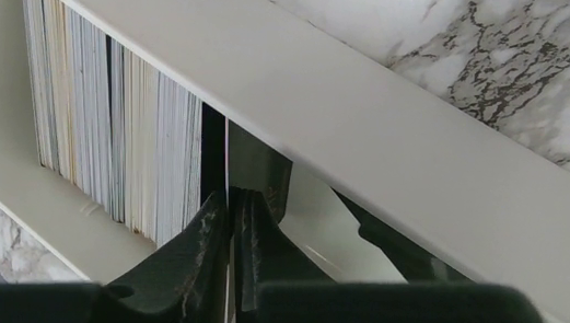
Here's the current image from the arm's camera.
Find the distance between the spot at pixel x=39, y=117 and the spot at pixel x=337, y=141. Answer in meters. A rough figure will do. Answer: 0.13
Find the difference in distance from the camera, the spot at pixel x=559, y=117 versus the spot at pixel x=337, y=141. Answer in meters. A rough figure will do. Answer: 0.04
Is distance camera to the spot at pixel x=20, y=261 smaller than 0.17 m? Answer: no
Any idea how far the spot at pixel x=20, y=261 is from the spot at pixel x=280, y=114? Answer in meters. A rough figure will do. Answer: 0.34
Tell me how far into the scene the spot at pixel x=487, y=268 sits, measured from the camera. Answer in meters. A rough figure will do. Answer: 0.10
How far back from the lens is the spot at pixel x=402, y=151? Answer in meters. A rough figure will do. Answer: 0.12
